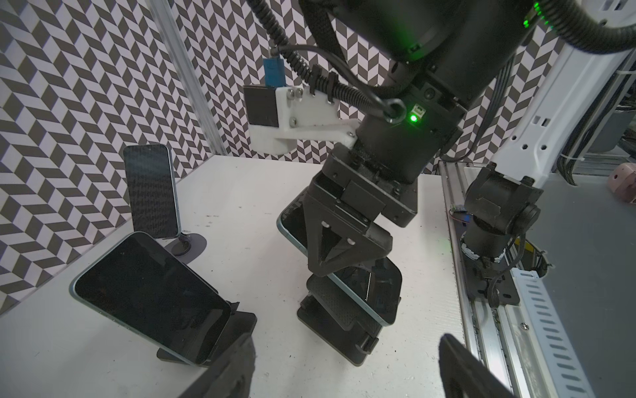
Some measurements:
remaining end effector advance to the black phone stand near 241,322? Counting only the direction the gripper points, the black phone stand near 241,322 is ahead of the jaw tips by 163 millimetres.
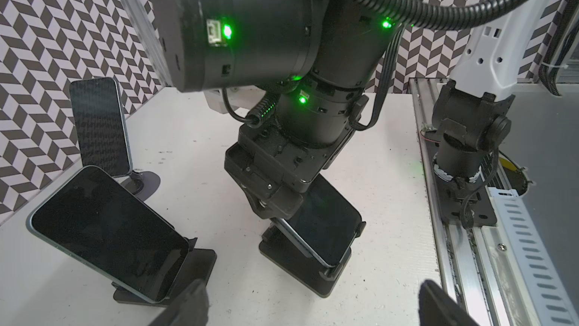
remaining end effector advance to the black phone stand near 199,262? Counting only the direction the gripper points, the black phone stand near 199,262 is ahead of the jaw tips by 180 millimetres.
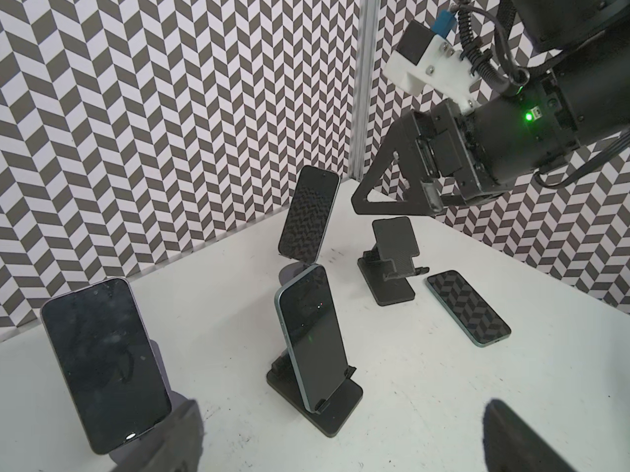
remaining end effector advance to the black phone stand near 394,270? Counting only the direction the gripper points, the black phone stand near 394,270 is ahead of the jaw tips by 374 millimetres.
